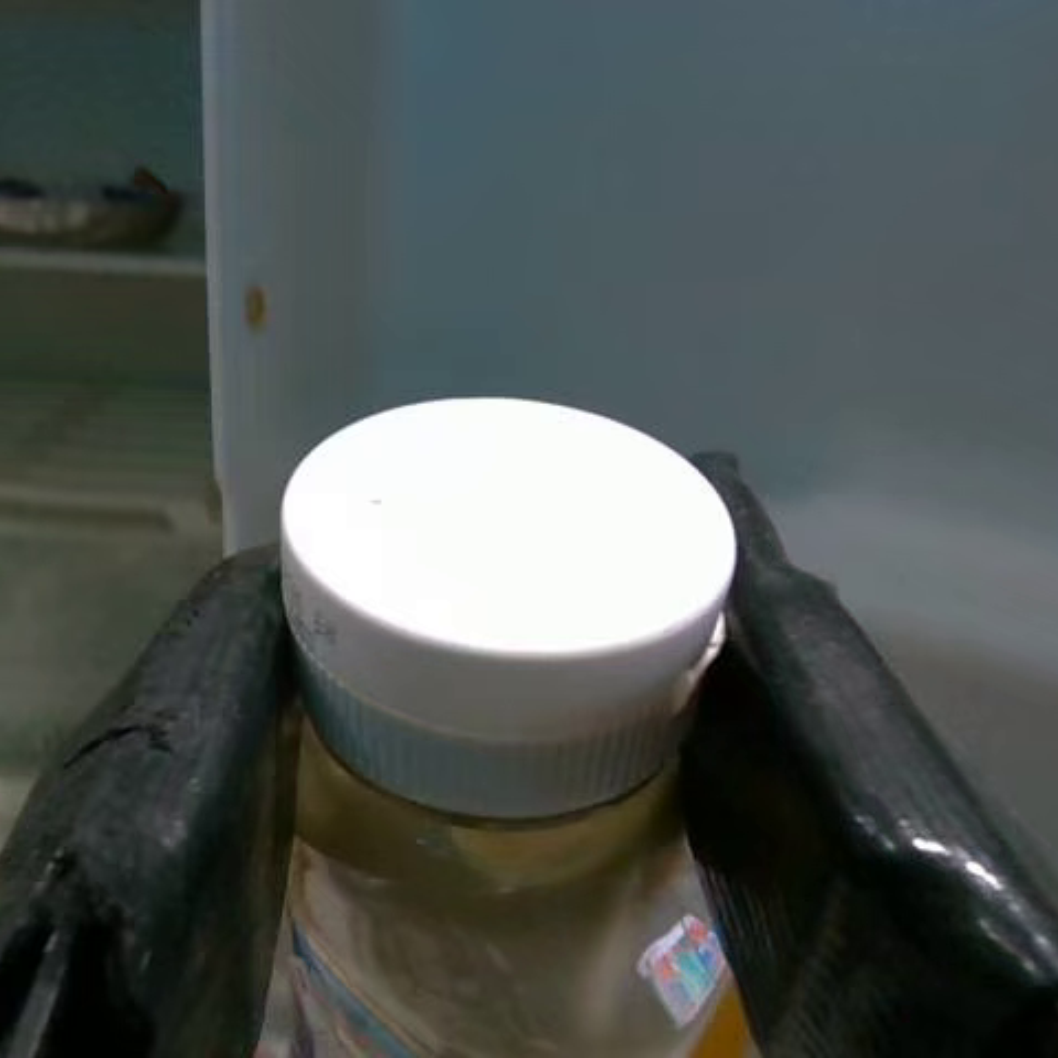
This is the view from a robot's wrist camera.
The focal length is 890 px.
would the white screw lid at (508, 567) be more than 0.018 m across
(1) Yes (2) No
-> (1)
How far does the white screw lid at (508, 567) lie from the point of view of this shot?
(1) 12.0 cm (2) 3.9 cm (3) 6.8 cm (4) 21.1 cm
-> (3)
